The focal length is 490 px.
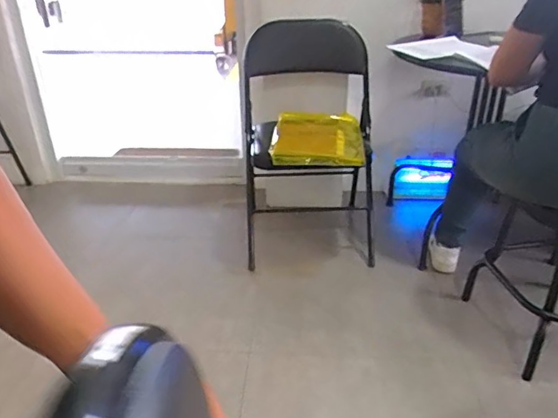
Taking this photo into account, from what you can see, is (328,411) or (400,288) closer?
(328,411)

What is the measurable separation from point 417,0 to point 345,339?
1.327 metres

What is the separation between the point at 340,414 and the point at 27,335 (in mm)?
929

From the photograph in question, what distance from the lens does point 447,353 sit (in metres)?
1.299

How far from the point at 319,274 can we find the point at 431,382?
19.09 inches

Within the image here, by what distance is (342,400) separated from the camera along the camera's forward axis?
3.867 feet

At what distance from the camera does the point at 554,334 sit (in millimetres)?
1341

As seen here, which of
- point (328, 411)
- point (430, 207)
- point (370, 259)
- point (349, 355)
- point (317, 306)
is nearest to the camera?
point (328, 411)

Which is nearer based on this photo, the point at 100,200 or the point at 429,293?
the point at 429,293

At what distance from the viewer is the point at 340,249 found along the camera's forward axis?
70.94 inches

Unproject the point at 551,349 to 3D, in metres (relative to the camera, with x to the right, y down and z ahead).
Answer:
(0.731, 0.378, 1.309)

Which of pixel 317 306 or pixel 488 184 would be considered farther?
pixel 317 306

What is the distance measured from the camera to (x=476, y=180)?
1345mm

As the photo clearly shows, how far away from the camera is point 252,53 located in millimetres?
1852

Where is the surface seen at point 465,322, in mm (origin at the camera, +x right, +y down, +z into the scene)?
(535, 326, 1402)

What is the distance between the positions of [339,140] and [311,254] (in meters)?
0.394

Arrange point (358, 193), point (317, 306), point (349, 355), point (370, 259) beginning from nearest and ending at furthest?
point (349, 355)
point (317, 306)
point (370, 259)
point (358, 193)

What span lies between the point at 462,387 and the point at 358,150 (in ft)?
2.412

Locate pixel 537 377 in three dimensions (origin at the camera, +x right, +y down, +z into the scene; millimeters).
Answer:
(645, 420, 1215)

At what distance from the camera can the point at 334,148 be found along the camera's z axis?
1.509 metres

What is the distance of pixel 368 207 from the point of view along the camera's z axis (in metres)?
1.813

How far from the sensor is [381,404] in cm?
118.0

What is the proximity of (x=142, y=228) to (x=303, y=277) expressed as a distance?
2.629 ft
